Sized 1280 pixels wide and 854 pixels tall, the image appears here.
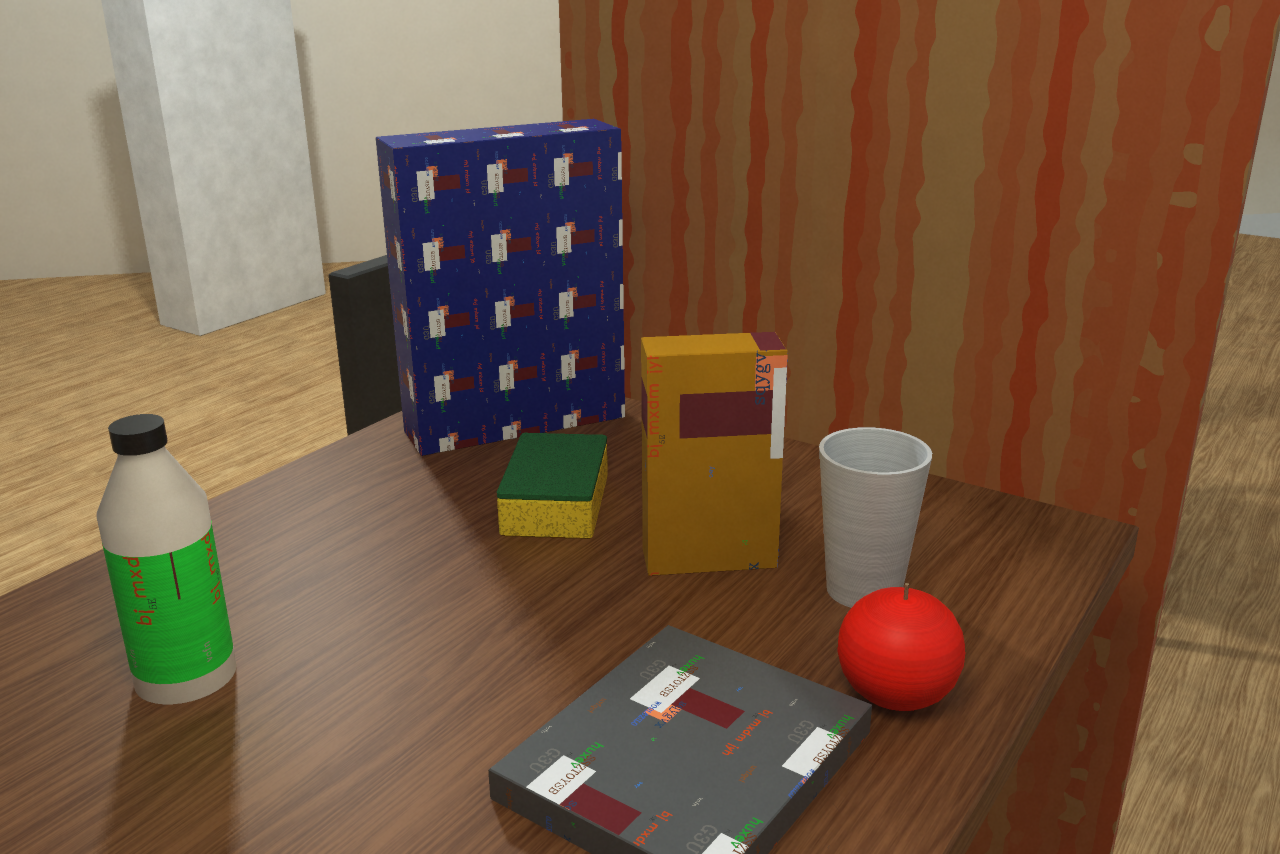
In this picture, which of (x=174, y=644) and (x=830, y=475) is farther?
(x=830, y=475)

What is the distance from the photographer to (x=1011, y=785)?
1.23 m

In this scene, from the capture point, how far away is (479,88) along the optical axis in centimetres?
412.3

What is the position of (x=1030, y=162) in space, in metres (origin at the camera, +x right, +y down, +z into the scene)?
(0.334, -0.226, 1.002)

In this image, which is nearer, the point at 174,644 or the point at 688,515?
the point at 174,644

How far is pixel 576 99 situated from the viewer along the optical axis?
1243 millimetres

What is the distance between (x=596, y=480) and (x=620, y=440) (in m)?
0.16

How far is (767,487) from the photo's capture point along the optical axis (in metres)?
0.83

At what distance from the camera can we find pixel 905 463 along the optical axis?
2.666ft

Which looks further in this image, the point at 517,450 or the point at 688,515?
the point at 517,450

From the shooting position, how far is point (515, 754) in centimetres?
64.0

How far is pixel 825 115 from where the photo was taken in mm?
1092

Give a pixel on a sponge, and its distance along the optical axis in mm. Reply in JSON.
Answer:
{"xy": [553, 486], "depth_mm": 899}

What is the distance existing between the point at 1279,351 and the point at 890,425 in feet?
8.90

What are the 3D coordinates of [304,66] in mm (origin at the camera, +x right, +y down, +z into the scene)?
(-1144, -1230, 3997)

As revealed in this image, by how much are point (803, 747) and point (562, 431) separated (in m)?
0.50

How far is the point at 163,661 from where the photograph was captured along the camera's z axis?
2.313 feet

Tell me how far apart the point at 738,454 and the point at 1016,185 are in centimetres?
39.6
